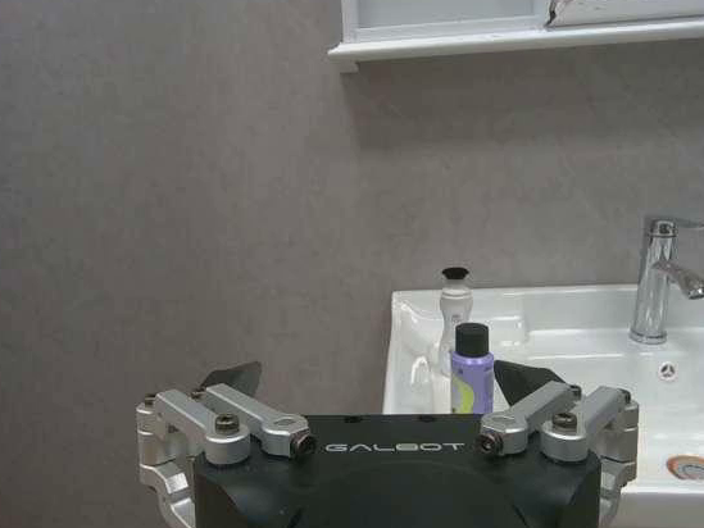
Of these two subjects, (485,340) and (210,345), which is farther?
(210,345)

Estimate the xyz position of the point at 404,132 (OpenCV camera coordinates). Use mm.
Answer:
(85, -213, 816)

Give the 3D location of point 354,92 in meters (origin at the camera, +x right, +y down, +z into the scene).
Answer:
(0.004, -0.277, 0.811)

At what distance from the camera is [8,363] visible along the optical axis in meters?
0.987

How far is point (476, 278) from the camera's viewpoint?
2.794ft

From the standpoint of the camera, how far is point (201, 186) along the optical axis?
0.873 meters

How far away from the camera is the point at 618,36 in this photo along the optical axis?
25.70 inches

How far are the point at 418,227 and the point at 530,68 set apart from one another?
0.990ft

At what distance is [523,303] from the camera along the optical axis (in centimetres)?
82.3

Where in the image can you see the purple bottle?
(472,371)

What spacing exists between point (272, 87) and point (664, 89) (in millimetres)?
614

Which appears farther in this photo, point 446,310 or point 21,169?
point 21,169

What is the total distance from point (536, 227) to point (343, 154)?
0.340m

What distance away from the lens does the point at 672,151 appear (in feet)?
2.563

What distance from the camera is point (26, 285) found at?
94.6 centimetres

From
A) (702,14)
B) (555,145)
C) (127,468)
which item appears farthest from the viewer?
(127,468)

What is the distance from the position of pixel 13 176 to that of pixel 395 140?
27.14 inches

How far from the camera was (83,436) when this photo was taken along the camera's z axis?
3.306ft
